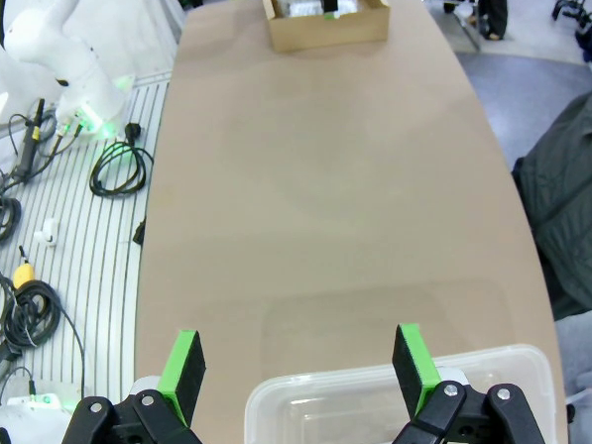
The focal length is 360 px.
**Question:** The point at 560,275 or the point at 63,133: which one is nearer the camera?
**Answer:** the point at 560,275

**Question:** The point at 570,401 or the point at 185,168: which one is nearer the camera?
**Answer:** the point at 185,168

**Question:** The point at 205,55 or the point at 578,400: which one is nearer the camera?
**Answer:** the point at 205,55

